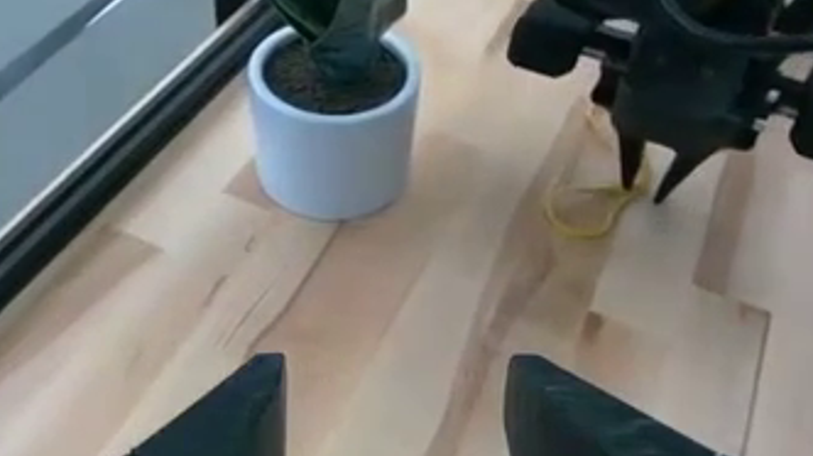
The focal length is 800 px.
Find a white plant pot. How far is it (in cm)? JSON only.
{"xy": [334, 158], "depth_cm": 42.5}
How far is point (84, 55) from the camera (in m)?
2.117
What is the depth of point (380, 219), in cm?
45.9
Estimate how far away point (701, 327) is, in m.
0.410
